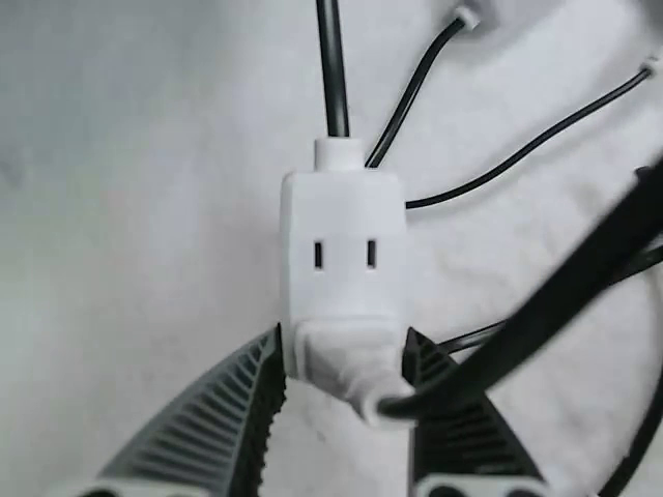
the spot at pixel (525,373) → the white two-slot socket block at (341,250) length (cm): 10.4
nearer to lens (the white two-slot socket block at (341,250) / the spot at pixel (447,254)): white two-slot socket block at (341,250)
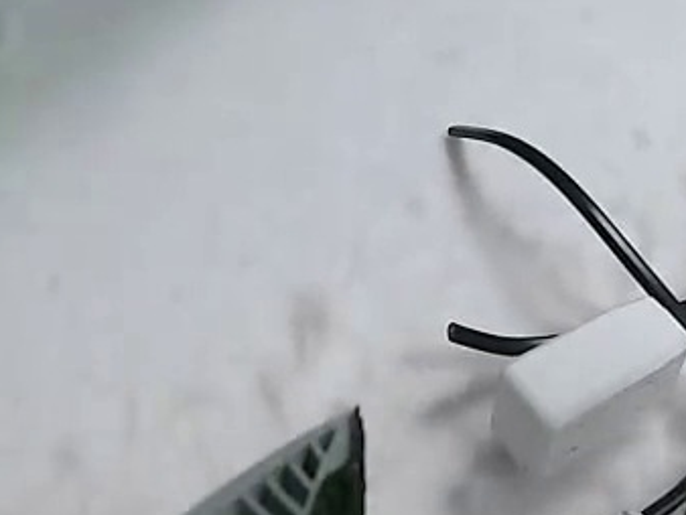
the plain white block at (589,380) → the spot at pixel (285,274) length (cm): 9.2
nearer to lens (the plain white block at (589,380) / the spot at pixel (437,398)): plain white block at (589,380)
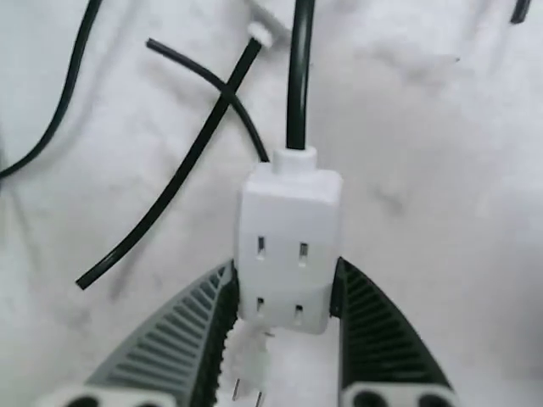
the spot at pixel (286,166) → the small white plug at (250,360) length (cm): 11.4
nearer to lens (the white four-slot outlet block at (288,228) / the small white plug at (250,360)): white four-slot outlet block
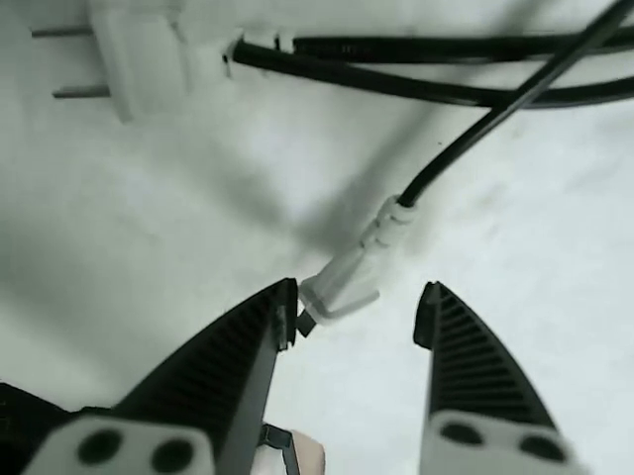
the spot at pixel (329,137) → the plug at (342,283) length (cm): 3.8
